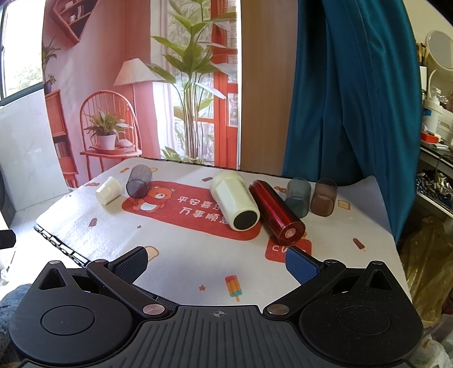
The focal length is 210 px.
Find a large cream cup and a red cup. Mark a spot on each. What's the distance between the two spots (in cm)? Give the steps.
Large cream cup: at (235, 198), depth ≈ 44.6 cm
Red cup: at (277, 212), depth ≈ 42.6 cm
Offset in the image plane ≈ 9.2 cm
Depth offset = 44.6 − 42.6 = 2.0 cm
Distance = √(offset in the image plane² + depth offset²) = √(9.2² + 2.0²) = 9.4 cm
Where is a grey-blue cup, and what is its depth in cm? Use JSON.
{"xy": [297, 195], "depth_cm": 47.1}
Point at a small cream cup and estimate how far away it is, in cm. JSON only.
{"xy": [109, 190], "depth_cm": 54.4}
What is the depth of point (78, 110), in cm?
95.0
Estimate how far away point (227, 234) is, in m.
0.452
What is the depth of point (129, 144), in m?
1.023
